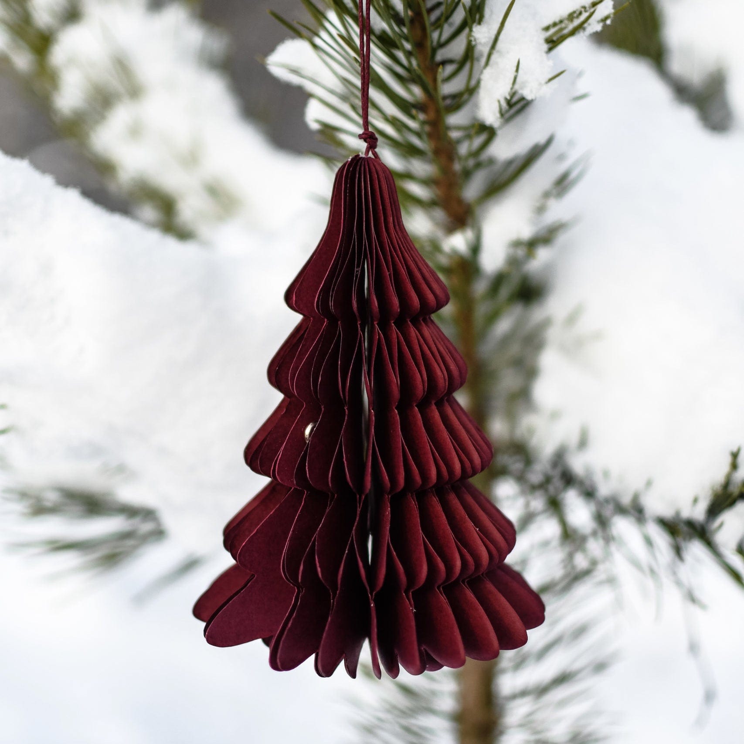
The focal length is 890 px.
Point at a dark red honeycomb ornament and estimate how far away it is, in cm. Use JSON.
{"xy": [369, 472], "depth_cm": 17.2}
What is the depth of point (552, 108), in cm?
20.4
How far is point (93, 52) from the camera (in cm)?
23.9
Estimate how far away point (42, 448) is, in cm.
23.2
